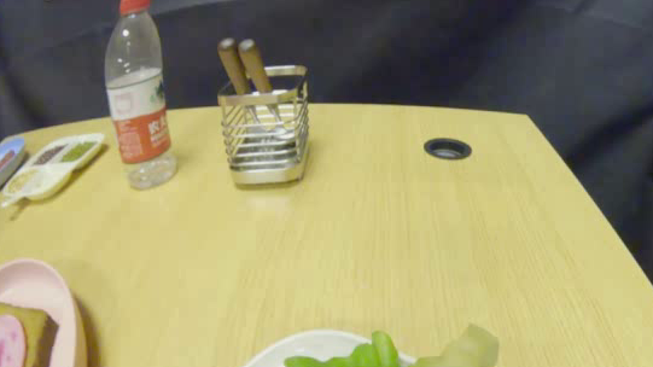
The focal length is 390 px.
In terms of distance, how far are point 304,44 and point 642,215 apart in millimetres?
779

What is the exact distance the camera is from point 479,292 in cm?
23.9

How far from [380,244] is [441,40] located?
51.9 cm

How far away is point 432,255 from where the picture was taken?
281 mm

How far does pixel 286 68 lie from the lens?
416 millimetres

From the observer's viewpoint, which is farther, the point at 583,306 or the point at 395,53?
the point at 395,53

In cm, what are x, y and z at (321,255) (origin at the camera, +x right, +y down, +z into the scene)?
(-0.5, 6.1, 29.4)

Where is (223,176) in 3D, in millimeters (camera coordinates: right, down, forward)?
(-118, -11, 425)

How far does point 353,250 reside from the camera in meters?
0.296

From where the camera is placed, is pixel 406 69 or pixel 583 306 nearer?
pixel 583 306

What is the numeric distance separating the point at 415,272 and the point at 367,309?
0.169 ft

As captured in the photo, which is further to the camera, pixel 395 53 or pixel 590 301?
pixel 395 53

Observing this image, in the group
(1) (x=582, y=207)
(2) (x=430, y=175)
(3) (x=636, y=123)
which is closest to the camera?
(1) (x=582, y=207)

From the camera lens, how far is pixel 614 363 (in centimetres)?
16.0

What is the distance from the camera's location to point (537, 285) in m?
0.236

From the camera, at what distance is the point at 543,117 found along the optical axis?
0.668m

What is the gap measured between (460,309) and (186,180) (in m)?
0.334

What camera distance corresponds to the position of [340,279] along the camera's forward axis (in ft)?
0.878

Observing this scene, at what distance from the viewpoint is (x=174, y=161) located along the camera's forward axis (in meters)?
0.440

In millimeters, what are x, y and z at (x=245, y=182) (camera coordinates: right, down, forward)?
(-84, -3, 392)

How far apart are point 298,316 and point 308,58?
1.898 ft

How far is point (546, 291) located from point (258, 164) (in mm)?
292

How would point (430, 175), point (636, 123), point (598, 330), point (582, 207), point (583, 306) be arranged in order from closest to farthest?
point (598, 330) → point (583, 306) → point (582, 207) → point (430, 175) → point (636, 123)
